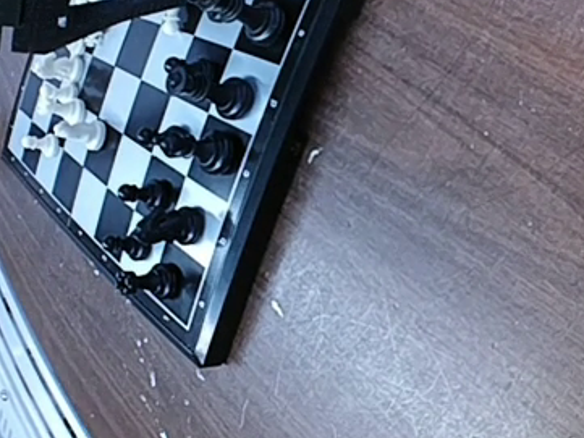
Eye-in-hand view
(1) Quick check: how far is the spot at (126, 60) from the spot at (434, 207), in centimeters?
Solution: Somewhere around 19.8 centimeters.
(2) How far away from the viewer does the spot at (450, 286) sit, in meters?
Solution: It's roughly 0.192 meters from the lens.
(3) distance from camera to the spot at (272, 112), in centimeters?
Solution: 22.6 centimeters, roughly.
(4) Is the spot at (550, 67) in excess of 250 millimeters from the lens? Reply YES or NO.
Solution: NO
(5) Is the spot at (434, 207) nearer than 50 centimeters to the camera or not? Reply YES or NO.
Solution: YES
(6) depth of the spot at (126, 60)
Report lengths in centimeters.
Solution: Roughly 29.8 centimeters from the viewpoint.
